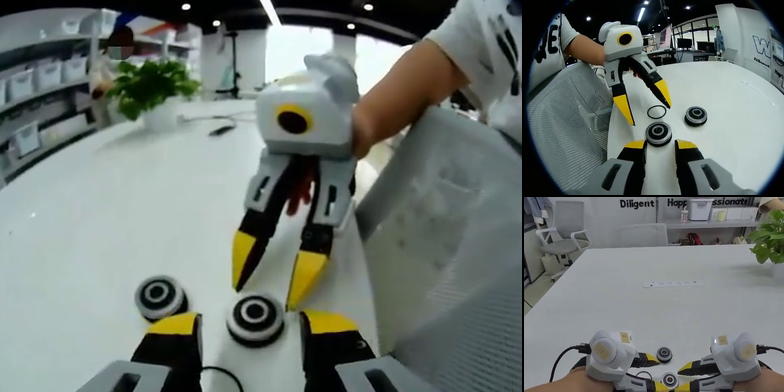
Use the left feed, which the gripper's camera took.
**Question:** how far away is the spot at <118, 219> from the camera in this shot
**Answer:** 0.256 m.

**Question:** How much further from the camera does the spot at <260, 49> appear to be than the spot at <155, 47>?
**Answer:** Roughly 1.678 m farther from the camera.

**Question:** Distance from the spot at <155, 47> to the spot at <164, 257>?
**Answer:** Somewhere around 3.781 m.

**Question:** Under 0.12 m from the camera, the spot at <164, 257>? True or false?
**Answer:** False.

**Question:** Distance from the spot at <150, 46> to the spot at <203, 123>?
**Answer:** The distance is about 3.077 m.

